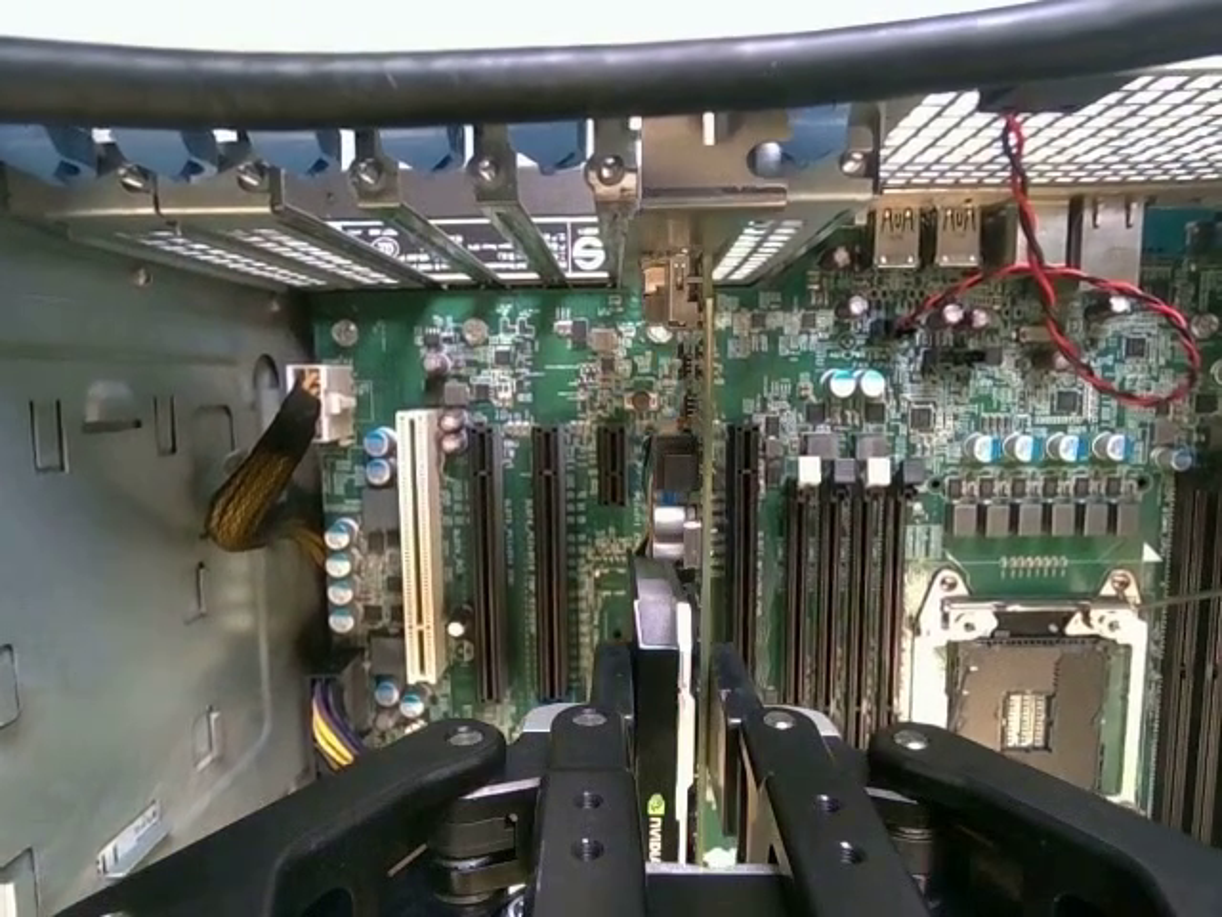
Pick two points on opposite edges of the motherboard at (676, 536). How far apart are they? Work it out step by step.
True span ~ 27.3 cm
Edges: (328, 552), (1175, 514)
Span in pixels = sqrt((1175 - 328)**2 + (552 - 514)**2) = 848 px
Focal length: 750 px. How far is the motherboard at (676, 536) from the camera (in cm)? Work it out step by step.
Distance from the camera = focal length * true span / span in pixels = 750 * 27.3 / 848 = 24.1 cm
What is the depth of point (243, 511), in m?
0.18
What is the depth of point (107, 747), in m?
0.16
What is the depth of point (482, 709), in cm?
25.0
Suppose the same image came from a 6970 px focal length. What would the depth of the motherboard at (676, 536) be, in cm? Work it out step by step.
Distance from the camera = focal length * true span / span in pixels = 6970 * 27.3 / 848 = 224.4 cm
